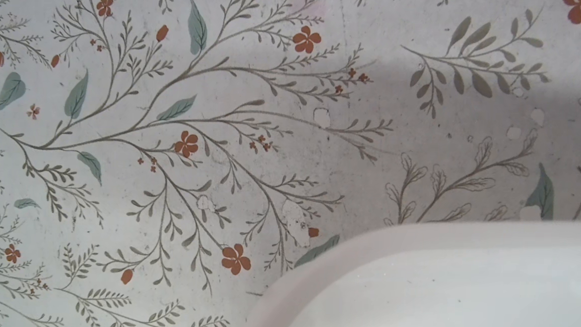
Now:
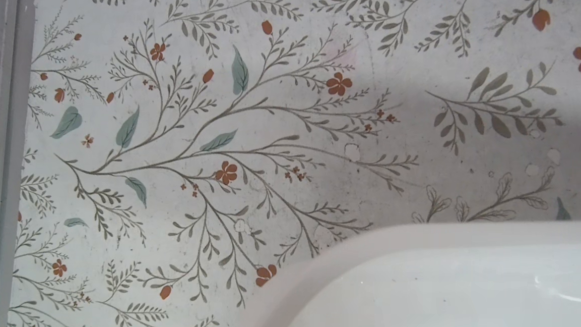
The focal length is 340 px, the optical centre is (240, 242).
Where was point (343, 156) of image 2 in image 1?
[312, 122]
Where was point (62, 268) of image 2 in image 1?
[16, 254]
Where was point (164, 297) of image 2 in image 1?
[125, 282]
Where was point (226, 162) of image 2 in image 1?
[185, 132]
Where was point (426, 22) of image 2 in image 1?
out of view
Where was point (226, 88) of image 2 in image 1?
[183, 47]
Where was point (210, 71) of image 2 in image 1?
[165, 28]
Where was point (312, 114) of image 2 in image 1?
[278, 75]
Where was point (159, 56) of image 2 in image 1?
[107, 11]
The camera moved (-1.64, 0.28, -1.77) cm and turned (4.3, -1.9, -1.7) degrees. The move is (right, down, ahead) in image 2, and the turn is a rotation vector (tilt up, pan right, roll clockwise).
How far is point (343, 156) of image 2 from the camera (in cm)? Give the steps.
Same point in image 1: (312, 122)
Lens distortion: small, but non-square pixels can throw off triangulation
Estimated depth ≈ 22.0 cm
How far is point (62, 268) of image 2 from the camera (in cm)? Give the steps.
Same point in image 1: (16, 254)
Lens distortion: small
With the camera's turn undone = (16, 254) rotated by (-4.3, 1.9, 1.7) degrees = (30, 273)
Disparity in x = 30 - 62 = -32 px
Pixels from centre = 30 - 240 = -210 px
Depth = (focal length * move right - pixels from centre * move ahead) / disparity = (340 * (-1.64) - (-210) * (-1.77)) / (-32) = (-557.6 - 371.7) / (-32) = -929.3 / (-32) = 29.0 cm
